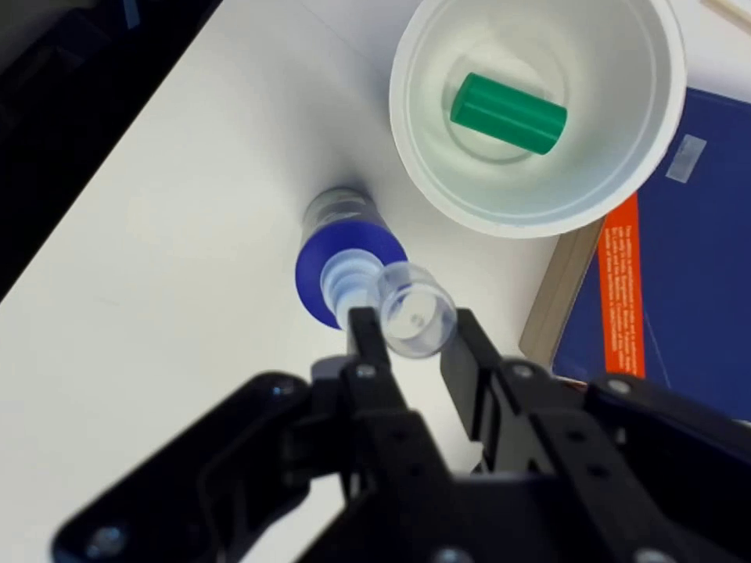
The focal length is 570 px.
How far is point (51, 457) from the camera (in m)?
0.436
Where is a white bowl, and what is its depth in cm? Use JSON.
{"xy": [405, 126], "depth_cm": 31.8}
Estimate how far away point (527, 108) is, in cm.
33.7
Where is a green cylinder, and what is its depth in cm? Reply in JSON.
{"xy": [508, 113], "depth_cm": 33.8}
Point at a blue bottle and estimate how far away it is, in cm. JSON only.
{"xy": [311, 274], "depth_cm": 26.0}
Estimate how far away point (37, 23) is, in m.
0.549
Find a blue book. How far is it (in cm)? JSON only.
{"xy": [722, 274], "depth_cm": 34.7}
